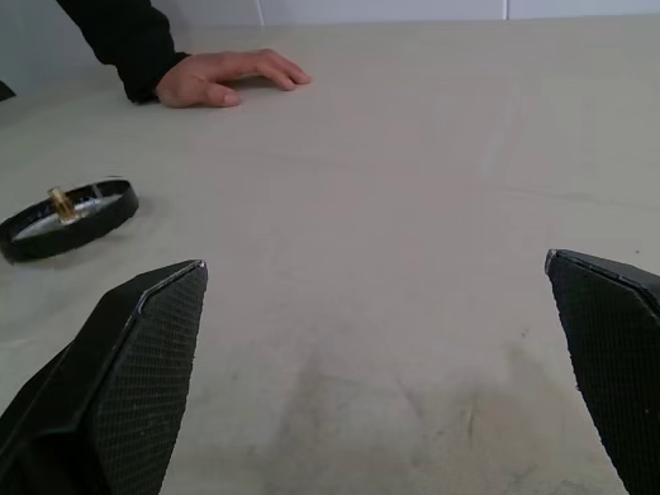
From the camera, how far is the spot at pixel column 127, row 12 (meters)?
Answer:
Approximately 0.502 meters.
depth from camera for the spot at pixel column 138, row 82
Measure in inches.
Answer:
It's 20.4 inches away.
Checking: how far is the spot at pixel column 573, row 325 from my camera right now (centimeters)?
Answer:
Estimated at 9.4 centimeters.
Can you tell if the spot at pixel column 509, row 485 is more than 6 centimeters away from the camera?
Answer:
yes
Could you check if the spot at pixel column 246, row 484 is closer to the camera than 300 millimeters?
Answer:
yes
